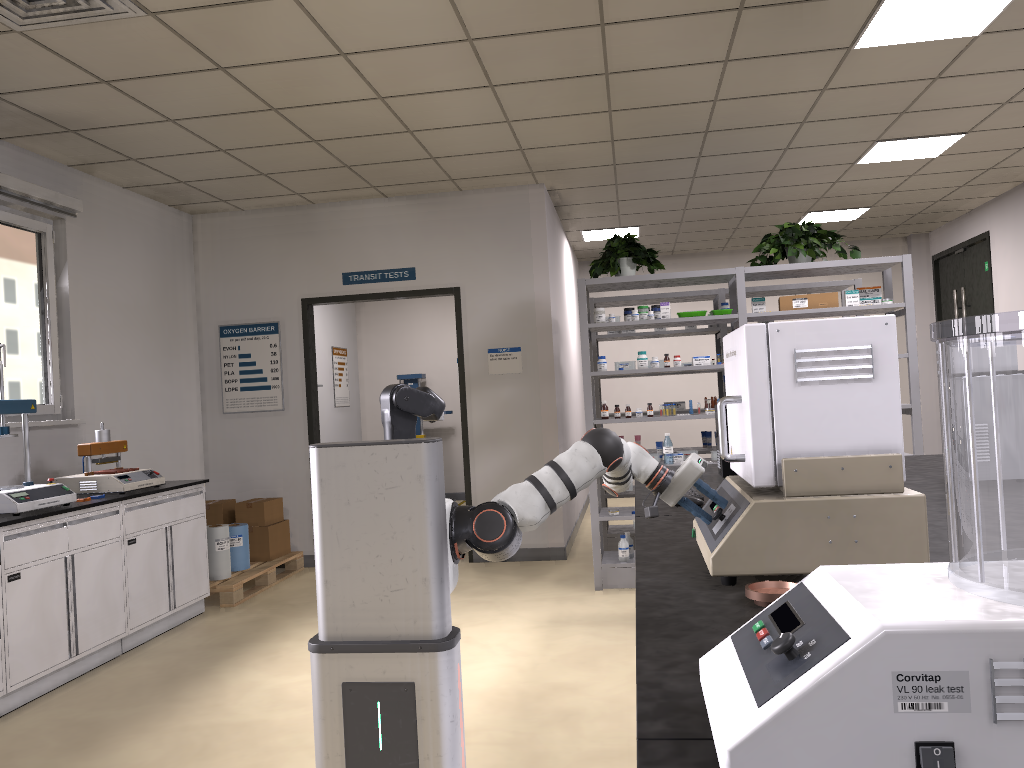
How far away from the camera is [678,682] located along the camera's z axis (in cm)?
122.2

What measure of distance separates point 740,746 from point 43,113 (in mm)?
4910

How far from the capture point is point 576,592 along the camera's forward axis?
5484 mm

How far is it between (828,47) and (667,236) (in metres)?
5.024

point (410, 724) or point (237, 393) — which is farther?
point (237, 393)

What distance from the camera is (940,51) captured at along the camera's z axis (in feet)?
14.333

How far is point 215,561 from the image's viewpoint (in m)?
5.780

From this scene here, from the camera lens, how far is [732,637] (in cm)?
110.0

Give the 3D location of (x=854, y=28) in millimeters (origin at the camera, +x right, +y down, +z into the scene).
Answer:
(1602, -1663, 4021)

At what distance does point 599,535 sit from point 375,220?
3.088 meters

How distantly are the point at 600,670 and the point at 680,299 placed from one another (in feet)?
11.744

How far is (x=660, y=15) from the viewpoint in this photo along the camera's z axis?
3.765 metres

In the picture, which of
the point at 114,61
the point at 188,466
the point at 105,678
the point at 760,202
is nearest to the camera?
the point at 114,61

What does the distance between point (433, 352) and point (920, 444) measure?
6.727 metres

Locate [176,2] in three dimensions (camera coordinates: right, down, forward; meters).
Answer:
(-1.327, -1.509, 3.401)

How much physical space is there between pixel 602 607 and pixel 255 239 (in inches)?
160.06

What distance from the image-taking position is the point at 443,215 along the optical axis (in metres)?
6.733

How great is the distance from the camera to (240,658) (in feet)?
14.538

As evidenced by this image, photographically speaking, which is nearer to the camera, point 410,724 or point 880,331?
point 410,724

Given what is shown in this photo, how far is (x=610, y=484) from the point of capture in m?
1.862

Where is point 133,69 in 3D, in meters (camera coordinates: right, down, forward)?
(-1.775, -1.475, 4.031)

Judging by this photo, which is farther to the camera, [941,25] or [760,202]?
[760,202]

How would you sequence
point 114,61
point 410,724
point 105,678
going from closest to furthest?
1. point 410,724
2. point 114,61
3. point 105,678
